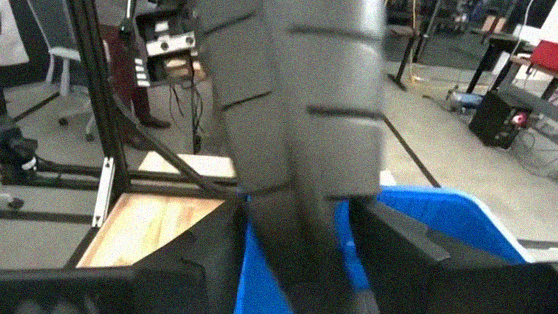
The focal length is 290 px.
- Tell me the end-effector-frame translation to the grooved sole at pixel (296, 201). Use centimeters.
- 0.5 cm to the left, 1.3 cm up, 2.1 cm back
